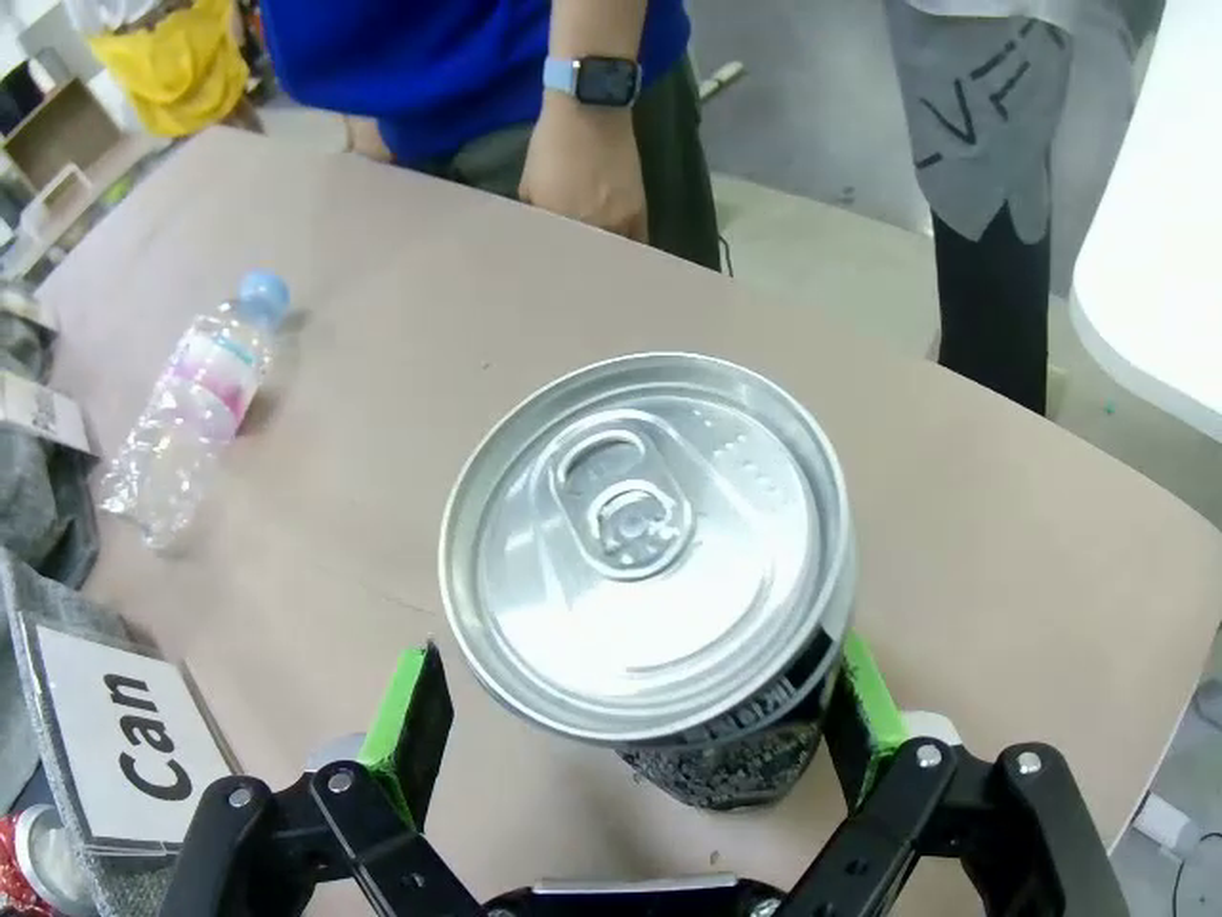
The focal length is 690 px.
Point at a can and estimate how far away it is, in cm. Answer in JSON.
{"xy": [652, 553], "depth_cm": 8.5}
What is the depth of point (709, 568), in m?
0.082
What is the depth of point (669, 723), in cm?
7.6
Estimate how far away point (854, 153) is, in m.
1.604
